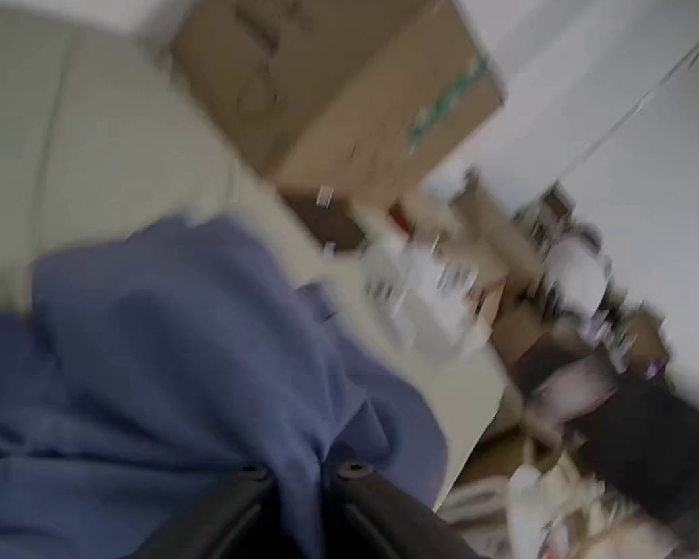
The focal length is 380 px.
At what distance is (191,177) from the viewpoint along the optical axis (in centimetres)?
52.2

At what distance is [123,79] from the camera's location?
0.570 metres

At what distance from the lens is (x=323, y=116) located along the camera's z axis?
611 millimetres

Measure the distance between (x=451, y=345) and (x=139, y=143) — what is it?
605 mm

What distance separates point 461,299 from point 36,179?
0.753 m

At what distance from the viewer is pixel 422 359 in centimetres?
65.7

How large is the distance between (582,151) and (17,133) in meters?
2.681

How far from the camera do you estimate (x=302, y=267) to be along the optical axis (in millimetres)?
576

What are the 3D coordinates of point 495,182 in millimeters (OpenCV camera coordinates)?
(926, -609, 2280)

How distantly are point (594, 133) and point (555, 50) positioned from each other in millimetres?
649

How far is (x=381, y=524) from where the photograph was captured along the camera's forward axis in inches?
2.72

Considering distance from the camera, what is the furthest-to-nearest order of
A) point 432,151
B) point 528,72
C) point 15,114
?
1. point 528,72
2. point 432,151
3. point 15,114

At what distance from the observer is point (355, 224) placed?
2.794ft

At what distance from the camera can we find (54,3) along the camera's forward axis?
53.6 centimetres

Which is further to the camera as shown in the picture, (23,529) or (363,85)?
(363,85)

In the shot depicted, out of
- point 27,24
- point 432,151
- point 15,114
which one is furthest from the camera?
point 432,151

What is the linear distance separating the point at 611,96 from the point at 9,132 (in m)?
2.875

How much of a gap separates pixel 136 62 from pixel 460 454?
3.219ft

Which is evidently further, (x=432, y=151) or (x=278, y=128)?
(x=432, y=151)

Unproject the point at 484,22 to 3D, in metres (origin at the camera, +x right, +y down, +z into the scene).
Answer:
(0.623, -1.121, 1.392)

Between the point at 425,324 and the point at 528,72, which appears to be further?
the point at 528,72

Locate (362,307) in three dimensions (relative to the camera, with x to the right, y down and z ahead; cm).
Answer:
(2.3, 4.6, 62.9)

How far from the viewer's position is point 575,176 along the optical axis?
2.221 m
